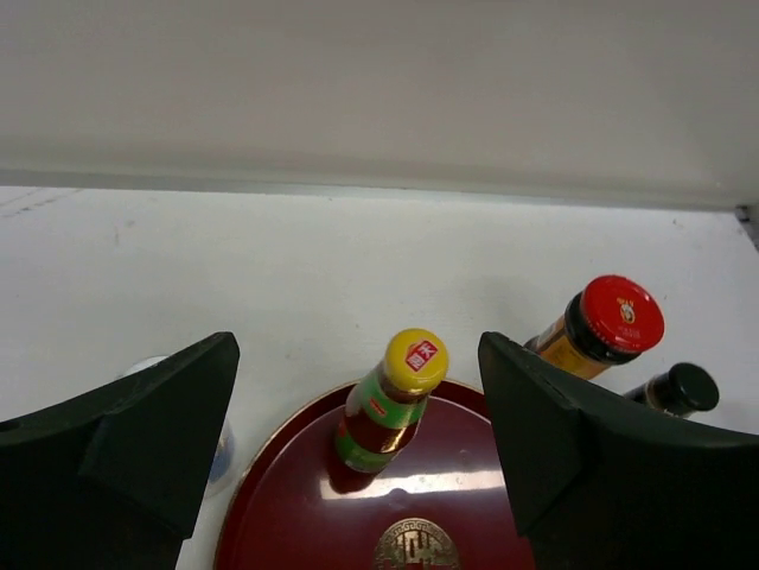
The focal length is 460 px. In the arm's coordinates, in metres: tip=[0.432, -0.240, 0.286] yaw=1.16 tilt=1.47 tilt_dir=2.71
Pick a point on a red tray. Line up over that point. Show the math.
Red tray: pixel (435, 511)
Where the gripper would land: (300, 494)
Offset right in the picture ≈ 0.113 m
Offset up in the picture ≈ -0.009 m
Picture right, in the arm's axes = (cos(yaw), sin(yaw)) = (cos(1.16), sin(1.16)) = (0.399, 0.917)
Picture up, in the arm's axes = (-sin(yaw), cos(yaw)) = (-0.917, 0.399)
Move = offset right × picture right + offset up × picture up = 0.113 × (0.399, 0.917) + (-0.009) × (-0.917, 0.399) = (0.053, 0.100) m
New position = tip + move = (0.432, -0.240) + (0.053, 0.100) = (0.485, -0.140) m
Distance to move = √(0.053² + 0.100²) = 0.113 m
Lined up to begin with (within 0.02 m)? 0.113 ≥ 0.02, so no
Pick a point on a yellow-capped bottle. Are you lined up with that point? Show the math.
Yellow-capped bottle: pixel (386, 404)
Where the gripper would land: (300, 494)
Offset right in the picture ≈ 0.037 m
Offset up in the picture ≈ 0.024 m
Picture right, in the arm's axes = (cos(yaw), sin(yaw)) = (cos(1.16), sin(1.16)) = (0.399, 0.917)
Picture up, in the arm's axes = (-sin(yaw), cos(yaw)) = (-0.917, 0.399)
Move = offset right × picture right + offset up × picture up = 0.037 × (0.399, 0.917) + 0.024 × (-0.917, 0.399) = (-0.007, 0.044) m
New position = tip + move = (0.432, -0.240) + (-0.007, 0.044) = (0.425, -0.196) m
Distance to move = √((-0.007)² + 0.044²) = 0.045 m
Lined up (within 0.02 m)? 0.045 ≥ 0.02, so no
